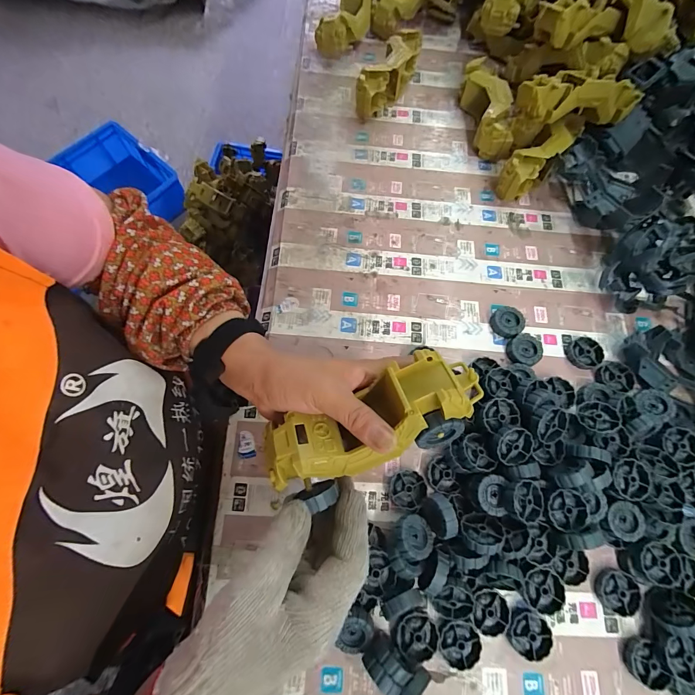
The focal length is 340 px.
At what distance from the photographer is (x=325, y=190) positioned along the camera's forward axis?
50.3cm

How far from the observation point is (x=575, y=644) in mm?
335

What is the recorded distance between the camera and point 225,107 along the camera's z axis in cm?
157.6

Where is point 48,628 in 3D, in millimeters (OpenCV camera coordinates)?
(-177, 166, 199)

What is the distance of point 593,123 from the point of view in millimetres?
503

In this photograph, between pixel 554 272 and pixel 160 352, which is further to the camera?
pixel 554 272

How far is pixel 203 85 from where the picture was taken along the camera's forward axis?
1628 mm

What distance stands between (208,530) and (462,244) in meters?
0.47

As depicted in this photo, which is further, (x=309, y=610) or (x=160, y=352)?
(x=160, y=352)

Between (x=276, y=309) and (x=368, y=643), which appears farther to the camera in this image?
(x=276, y=309)

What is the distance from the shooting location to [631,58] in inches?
19.26

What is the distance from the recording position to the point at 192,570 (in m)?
0.36

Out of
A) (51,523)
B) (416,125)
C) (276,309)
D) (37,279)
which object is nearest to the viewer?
(51,523)

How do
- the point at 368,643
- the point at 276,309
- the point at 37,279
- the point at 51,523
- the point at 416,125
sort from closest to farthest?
the point at 51,523
the point at 37,279
the point at 368,643
the point at 276,309
the point at 416,125

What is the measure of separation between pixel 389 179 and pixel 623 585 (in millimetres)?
559

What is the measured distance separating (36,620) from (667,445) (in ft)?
1.83

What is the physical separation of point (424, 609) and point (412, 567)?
56mm

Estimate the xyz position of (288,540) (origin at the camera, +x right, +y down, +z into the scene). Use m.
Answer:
(-0.042, 0.135, 0.238)

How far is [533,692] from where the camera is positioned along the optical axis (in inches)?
12.59

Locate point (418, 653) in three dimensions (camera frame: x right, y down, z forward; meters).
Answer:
(0.067, 0.288, 0.320)

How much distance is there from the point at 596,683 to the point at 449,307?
40.2 centimetres

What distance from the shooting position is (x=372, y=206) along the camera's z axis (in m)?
0.50

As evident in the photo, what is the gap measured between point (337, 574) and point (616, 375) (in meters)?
0.39
